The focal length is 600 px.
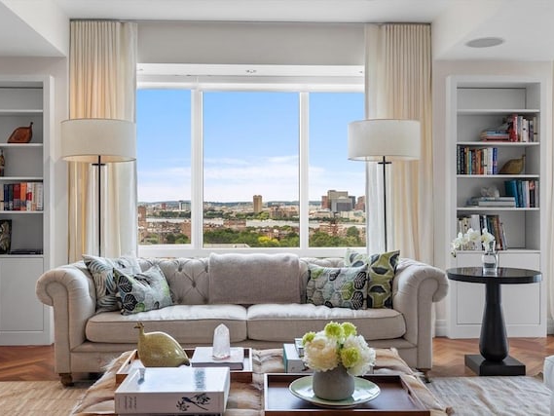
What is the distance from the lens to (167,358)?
248 centimetres

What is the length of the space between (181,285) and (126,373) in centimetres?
195

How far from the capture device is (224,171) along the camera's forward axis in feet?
18.9

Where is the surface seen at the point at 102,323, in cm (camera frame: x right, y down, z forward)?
(-109, 72, 371)

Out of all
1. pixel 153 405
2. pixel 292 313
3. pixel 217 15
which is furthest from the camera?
pixel 217 15

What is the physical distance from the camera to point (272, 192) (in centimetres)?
583

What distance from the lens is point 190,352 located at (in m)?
2.86

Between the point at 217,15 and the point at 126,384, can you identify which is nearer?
the point at 126,384

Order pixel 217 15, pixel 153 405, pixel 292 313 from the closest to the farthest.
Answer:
pixel 153 405, pixel 292 313, pixel 217 15

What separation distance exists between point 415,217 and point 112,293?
8.83 feet

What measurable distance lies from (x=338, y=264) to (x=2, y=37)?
3043 mm

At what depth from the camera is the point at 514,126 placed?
5.19 m

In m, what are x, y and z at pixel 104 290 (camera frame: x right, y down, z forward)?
(-1.14, 0.55, 3.94)

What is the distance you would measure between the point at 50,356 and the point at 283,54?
10.3ft

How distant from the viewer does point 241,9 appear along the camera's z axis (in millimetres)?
4887

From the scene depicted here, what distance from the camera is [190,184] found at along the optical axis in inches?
225

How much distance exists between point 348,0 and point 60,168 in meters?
2.73

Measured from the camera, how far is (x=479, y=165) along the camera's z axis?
17.1ft

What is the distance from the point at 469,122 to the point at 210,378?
4.11 metres

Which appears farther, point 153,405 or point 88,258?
point 88,258

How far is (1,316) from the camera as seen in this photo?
15.8 feet

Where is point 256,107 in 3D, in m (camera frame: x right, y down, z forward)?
(-0.20, -0.97, 5.80)
